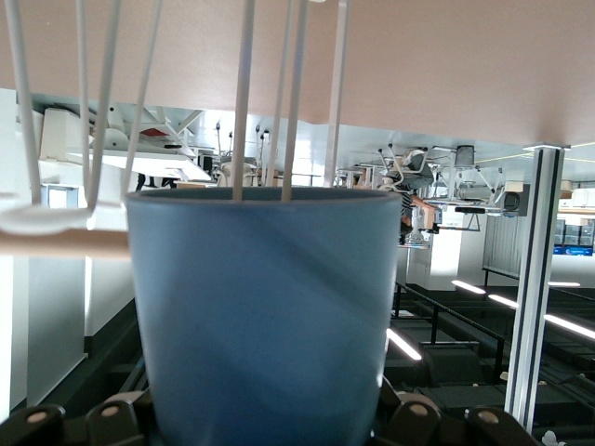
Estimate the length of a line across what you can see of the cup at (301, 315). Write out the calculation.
True span ≈ 6.9 cm
Edges: (138, 315), (390, 315)
Apparent span = 390 - 138 = 252 px
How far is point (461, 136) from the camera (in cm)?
66.5
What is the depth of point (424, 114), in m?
0.53
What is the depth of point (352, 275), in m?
0.09
